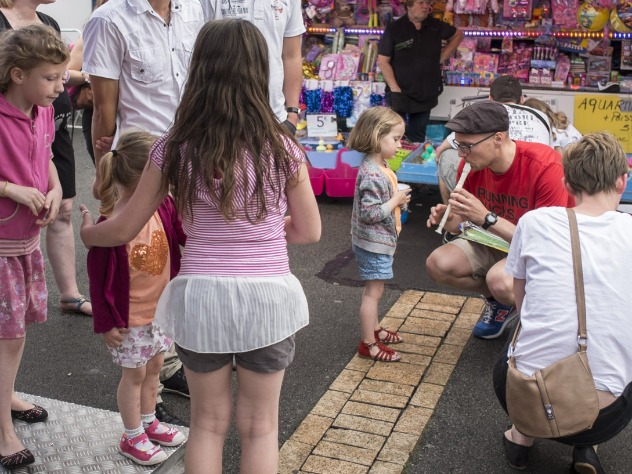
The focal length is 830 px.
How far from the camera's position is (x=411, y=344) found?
13.9ft

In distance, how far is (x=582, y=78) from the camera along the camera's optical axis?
7.59 meters

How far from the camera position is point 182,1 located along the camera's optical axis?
3.59 m

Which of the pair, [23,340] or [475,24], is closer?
[23,340]

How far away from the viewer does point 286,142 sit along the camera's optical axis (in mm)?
2335

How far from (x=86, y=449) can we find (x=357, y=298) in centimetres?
224

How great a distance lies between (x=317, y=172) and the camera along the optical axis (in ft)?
23.2

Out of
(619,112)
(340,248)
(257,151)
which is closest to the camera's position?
(257,151)

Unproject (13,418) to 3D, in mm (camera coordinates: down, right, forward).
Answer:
(714, -1192, 3228)

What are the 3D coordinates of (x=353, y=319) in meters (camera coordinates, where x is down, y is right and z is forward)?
(0.45, 0.20, 4.61)

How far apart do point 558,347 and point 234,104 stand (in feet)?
4.30

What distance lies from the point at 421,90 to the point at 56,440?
510 centimetres

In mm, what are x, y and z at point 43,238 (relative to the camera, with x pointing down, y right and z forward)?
(13, -1983, 5966)

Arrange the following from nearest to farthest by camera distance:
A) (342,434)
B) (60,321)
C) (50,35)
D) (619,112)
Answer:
(50,35) < (342,434) < (60,321) < (619,112)

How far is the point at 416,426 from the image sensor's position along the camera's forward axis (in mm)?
3401

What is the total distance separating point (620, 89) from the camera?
739cm

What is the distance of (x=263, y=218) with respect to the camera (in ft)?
7.53

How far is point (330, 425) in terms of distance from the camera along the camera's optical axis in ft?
11.1

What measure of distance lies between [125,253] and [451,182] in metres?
2.70

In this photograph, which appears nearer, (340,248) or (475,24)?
(340,248)

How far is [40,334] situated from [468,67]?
16.3ft

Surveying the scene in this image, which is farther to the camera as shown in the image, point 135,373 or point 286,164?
point 135,373

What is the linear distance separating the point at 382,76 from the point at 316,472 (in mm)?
5275
